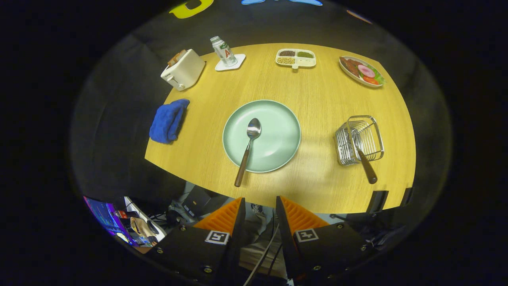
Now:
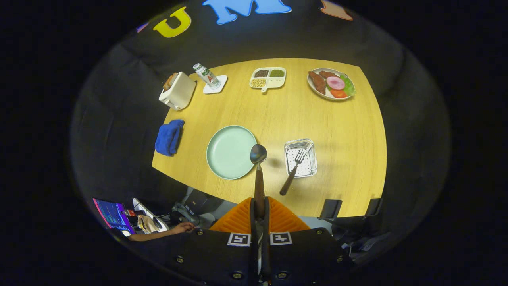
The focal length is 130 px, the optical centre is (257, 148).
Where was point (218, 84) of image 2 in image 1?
[235, 60]
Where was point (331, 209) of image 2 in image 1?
[378, 200]
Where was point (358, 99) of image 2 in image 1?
[387, 89]
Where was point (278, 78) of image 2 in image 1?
[308, 58]
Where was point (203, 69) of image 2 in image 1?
[221, 42]
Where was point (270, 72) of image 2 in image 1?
[297, 53]
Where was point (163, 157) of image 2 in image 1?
[159, 145]
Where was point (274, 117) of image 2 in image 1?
[312, 95]
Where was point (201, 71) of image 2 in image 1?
[218, 44]
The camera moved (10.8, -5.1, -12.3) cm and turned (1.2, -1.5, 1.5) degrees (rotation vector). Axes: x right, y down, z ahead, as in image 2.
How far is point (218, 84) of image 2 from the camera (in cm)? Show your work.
Match in image 1: (235, 60)
Lens distortion: too large to triangulate
Depth by eye ≈ 59.0 cm
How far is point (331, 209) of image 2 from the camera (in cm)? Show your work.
Match in image 1: (378, 200)
Lens distortion: too large to triangulate
Depth by eye ≈ 30.7 cm
